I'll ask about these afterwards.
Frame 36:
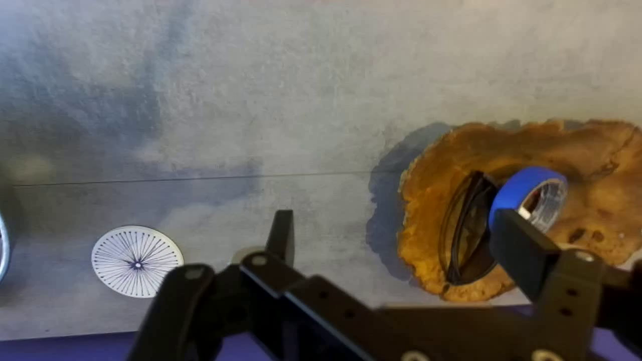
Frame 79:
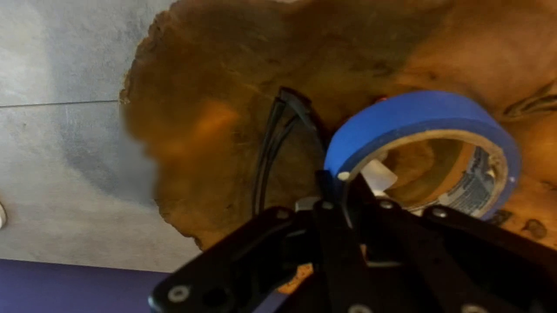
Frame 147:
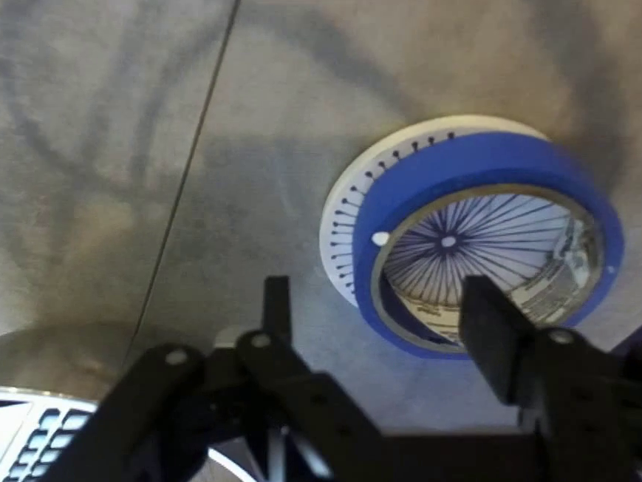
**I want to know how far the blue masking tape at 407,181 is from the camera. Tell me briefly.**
About 7.5 inches.

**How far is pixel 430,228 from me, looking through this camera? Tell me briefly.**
I'd say 8.8 inches.

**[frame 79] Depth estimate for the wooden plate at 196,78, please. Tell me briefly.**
Looks like 7.5 inches.

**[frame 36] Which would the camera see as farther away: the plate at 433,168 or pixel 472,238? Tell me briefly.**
My answer is pixel 472,238.

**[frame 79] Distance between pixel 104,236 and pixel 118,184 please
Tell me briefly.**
They're about 3.8 inches apart.

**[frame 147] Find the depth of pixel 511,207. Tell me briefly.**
Approximately 8.5 inches.

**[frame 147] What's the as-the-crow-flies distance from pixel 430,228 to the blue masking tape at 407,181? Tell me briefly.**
About 1.5 inches apart.

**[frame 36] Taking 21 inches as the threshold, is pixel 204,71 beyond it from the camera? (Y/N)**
N

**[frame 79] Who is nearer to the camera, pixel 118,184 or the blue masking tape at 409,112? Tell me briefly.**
Pretty sure it's the blue masking tape at 409,112.

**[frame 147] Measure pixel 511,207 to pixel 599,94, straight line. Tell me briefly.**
That's roughly 1.9 inches.

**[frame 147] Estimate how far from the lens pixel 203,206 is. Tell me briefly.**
Estimated at 8.8 inches.

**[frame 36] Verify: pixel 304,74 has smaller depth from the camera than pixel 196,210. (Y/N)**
Y

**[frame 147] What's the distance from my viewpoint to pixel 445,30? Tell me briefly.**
The depth is 7.0 inches.

